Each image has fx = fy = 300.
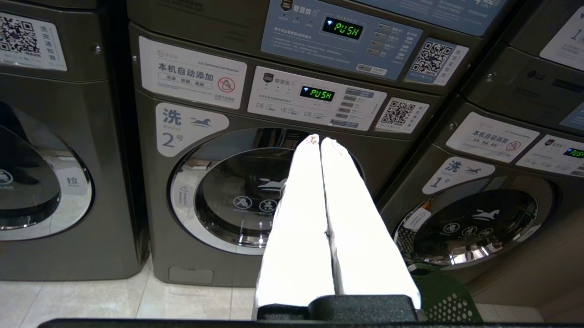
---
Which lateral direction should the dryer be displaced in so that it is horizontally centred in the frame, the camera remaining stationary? Right
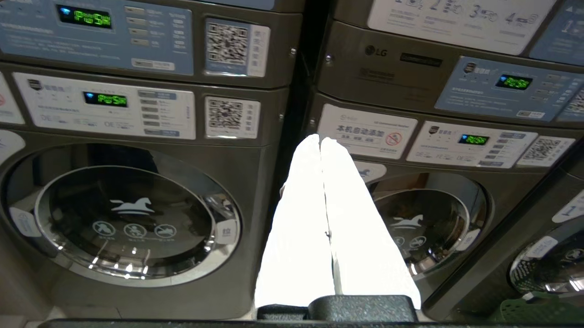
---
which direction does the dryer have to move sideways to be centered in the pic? Left
